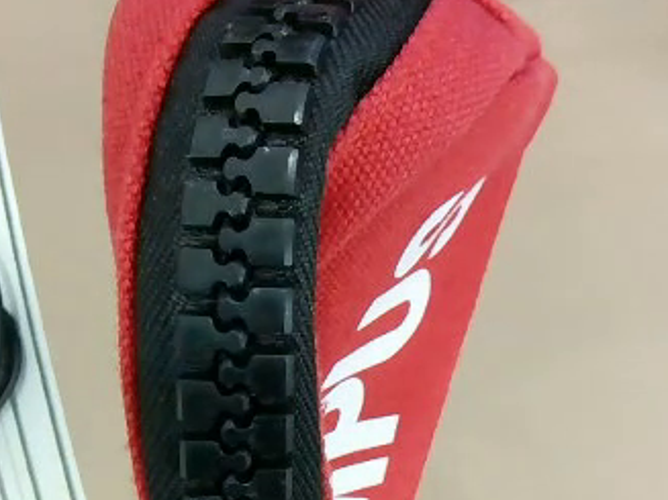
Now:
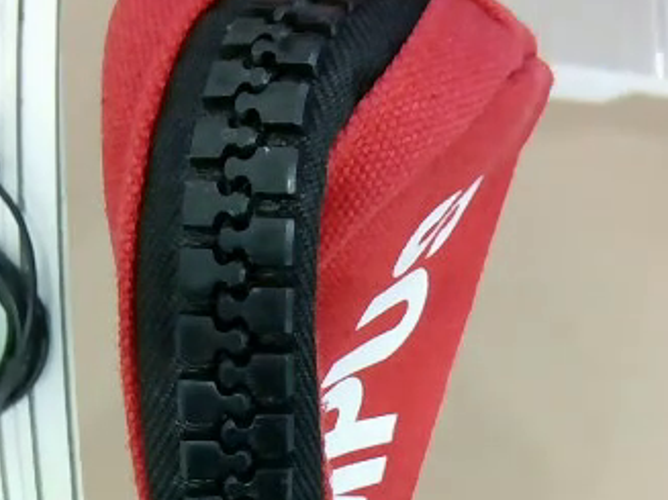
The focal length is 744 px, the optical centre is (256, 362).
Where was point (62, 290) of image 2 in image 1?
[26, 300]
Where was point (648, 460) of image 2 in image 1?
[572, 285]
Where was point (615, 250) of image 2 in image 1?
hidden
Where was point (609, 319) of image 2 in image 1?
hidden
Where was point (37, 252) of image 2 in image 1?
out of view
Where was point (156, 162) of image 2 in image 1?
on the gripper
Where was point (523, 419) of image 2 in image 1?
hidden
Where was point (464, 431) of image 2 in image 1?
hidden
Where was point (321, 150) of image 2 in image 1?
on the gripper
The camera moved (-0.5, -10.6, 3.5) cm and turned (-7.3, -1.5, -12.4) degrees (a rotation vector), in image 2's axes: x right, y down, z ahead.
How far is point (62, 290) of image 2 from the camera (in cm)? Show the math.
Same point in image 1: (26, 300)
Lens distortion: too large to triangulate
Estimated depth ≈ 51.2 cm
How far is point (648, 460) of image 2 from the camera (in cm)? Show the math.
Same point in image 1: (572, 285)
Lens distortion: too large to triangulate
Estimated depth ≈ 35.9 cm
